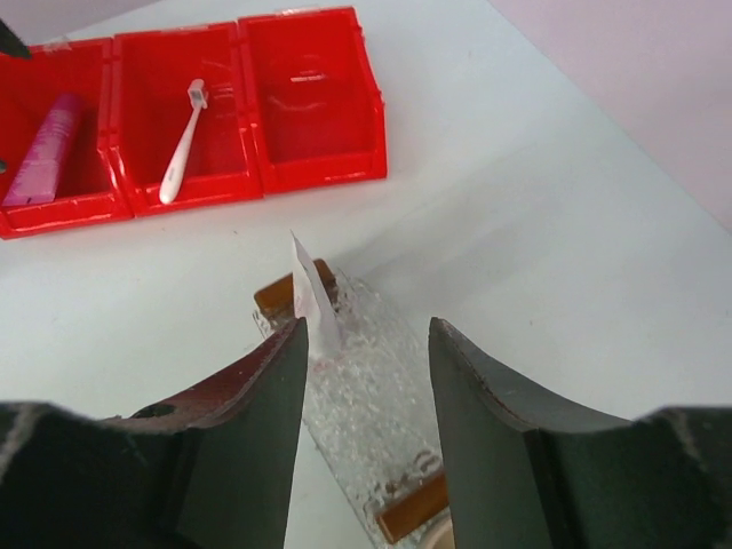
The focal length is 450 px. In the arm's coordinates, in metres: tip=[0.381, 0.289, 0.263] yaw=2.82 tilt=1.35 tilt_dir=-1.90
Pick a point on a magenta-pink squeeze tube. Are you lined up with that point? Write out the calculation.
Magenta-pink squeeze tube: at (34, 185)
Where the gripper would land if it went straight down: (362, 428)
Gap right in the picture ≈ -0.304 m
Gap up in the picture ≈ 0.207 m
Picture right, in the arm's axes = (cos(yaw), sin(yaw)) = (cos(2.82), sin(2.82)) = (-0.949, 0.316)
Picture up, in the arm's axes = (-sin(yaw), cos(yaw)) = (-0.316, -0.949)
Move = gap right · picture right + gap up · picture up = -0.304 · (-0.949, 0.316) + 0.207 · (-0.316, -0.949) = (0.223, -0.293) m
Goal = tip + move = (0.381, 0.289) + (0.223, -0.293) = (0.604, -0.004) m
Length of the move = √(0.223² + (-0.293)²) = 0.368 m
Lined up (within 0.02 m)? 0.368 ≥ 0.02, so no
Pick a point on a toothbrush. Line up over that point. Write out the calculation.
Toothbrush: at (197, 90)
Where the gripper would land if it went straight down: (362, 428)
Gap right in the picture ≈ -0.178 m
Gap up in the picture ≈ 0.339 m
Picture right, in the arm's axes = (cos(yaw), sin(yaw)) = (cos(2.82), sin(2.82)) = (-0.949, 0.316)
Picture up, in the arm's axes = (-sin(yaw), cos(yaw)) = (-0.316, -0.949)
Move = gap right · picture right + gap up · picture up = -0.178 · (-0.949, 0.316) + 0.339 · (-0.316, -0.949) = (0.062, -0.378) m
Goal = tip + move = (0.381, 0.289) + (0.062, -0.378) = (0.443, -0.089) m
Length of the move = √(0.062² + (-0.378)²) = 0.383 m
Already lined up (within 0.02 m)? 0.383 ≥ 0.02, so no
